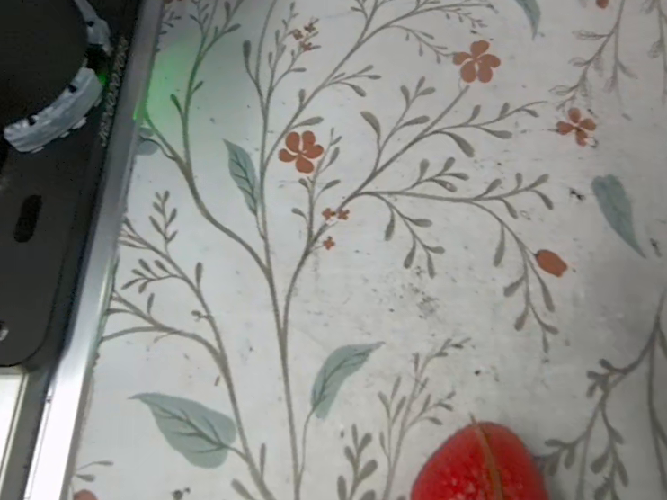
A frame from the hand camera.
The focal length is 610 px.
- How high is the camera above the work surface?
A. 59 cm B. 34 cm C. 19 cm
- C
